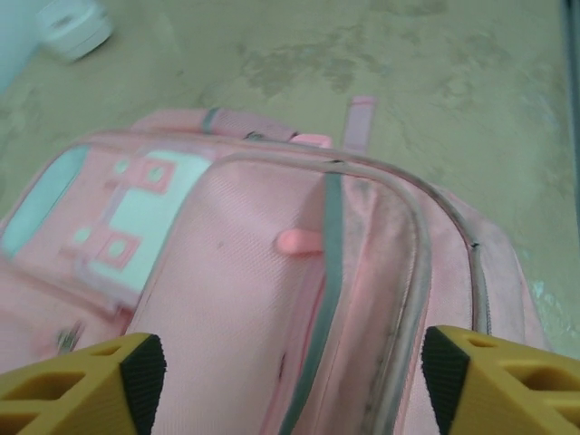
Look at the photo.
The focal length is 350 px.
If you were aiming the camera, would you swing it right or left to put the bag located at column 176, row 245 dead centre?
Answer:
left
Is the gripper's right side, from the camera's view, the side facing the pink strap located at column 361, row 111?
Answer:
yes
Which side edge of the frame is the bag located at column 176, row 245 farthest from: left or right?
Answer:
right
